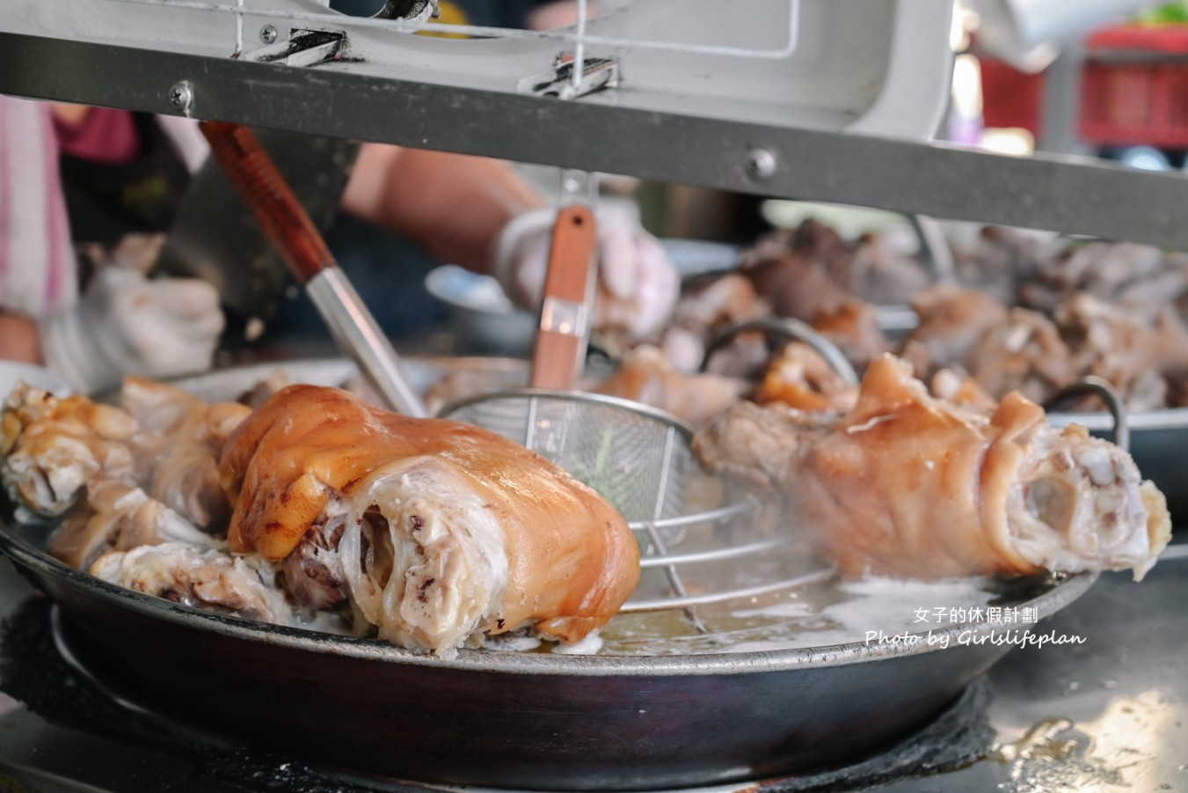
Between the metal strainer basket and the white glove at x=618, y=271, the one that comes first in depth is the metal strainer basket.
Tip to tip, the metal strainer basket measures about 126 mm.
